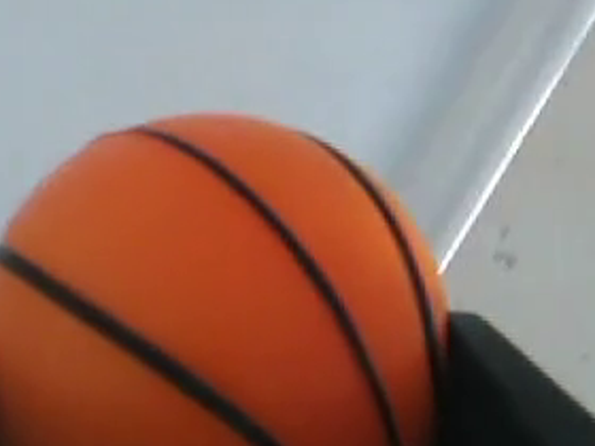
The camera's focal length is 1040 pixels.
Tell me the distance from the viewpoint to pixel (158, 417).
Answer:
9.8 cm
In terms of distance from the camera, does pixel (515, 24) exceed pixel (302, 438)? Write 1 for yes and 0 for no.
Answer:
1
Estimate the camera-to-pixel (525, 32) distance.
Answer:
27.4 cm
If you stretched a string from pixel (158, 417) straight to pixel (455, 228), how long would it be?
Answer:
19.8 cm
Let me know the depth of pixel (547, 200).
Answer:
28.8 cm
